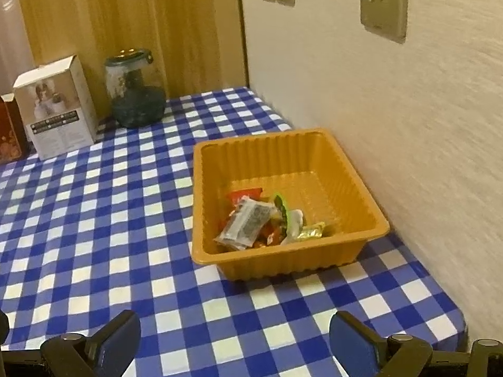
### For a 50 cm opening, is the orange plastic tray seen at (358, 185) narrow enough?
yes

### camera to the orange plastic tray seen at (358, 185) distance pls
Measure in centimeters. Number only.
47.5

